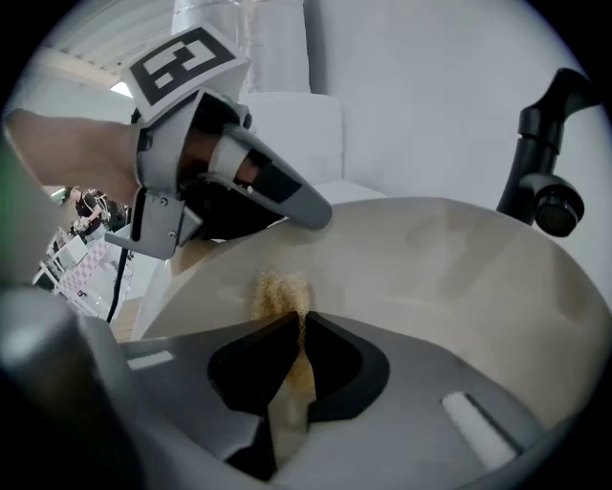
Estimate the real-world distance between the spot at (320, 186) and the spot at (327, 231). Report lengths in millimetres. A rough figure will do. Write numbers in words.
Two hundred forty-five millimetres
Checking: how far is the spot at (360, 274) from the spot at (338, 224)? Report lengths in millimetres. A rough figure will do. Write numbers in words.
Fifty-five millimetres
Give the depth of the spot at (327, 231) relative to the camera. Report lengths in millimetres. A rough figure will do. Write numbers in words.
One hundred forty-one millimetres
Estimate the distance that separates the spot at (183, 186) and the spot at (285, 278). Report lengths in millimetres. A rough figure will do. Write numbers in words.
One hundred two millimetres
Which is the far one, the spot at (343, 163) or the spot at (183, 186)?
The spot at (343, 163)
